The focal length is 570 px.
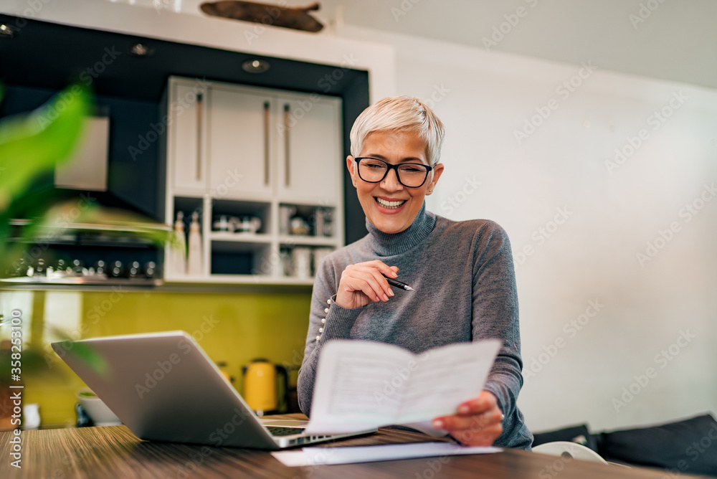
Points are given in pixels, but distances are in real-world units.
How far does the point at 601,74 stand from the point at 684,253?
137cm

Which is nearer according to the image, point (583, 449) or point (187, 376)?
point (187, 376)

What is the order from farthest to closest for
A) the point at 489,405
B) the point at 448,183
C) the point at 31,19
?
the point at 448,183
the point at 31,19
the point at 489,405

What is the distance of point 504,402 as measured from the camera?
870 mm

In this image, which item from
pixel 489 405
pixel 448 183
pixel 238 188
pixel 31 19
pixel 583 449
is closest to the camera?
pixel 489 405

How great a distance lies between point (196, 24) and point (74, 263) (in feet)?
3.99

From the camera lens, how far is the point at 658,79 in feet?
13.4

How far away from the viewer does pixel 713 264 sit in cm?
405

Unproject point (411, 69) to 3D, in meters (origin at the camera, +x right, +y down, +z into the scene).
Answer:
(0.32, -1.00, 3.36)

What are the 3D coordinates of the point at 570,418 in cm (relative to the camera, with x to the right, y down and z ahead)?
(129, 109, 347)

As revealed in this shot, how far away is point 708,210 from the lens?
13.4 ft

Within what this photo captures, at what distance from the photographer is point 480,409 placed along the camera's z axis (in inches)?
29.0

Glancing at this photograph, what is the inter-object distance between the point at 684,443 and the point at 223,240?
8.46ft

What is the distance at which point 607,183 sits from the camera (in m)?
3.81

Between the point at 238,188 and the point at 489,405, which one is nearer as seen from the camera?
the point at 489,405

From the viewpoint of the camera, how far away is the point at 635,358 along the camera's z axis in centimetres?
373

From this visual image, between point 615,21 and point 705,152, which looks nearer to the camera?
point 615,21

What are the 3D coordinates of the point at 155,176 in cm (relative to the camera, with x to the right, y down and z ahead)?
(-107, -34, 302)

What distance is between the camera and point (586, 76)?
3885mm

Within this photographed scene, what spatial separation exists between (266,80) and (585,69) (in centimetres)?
228

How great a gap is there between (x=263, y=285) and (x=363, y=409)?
8.01 feet

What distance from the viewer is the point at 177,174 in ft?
8.82

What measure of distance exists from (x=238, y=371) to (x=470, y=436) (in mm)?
2404
